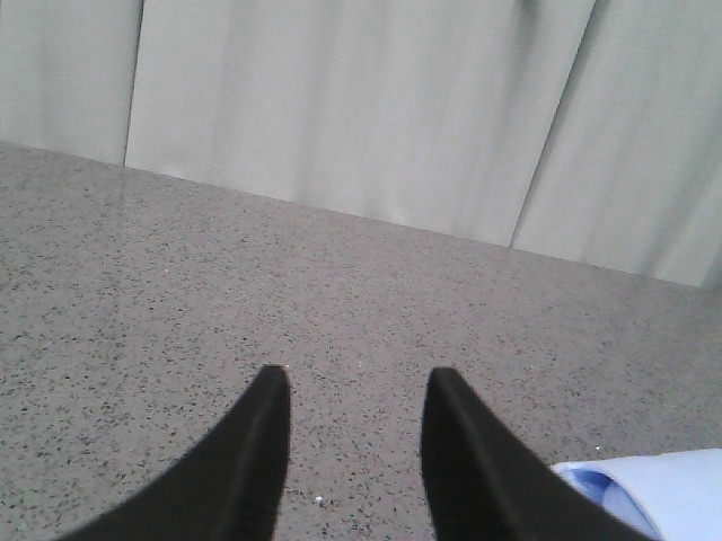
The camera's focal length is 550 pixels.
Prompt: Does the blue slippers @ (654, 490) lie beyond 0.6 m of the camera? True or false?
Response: false

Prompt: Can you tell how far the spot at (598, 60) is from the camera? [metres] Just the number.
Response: 0.573

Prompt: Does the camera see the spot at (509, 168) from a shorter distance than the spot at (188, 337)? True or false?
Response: false

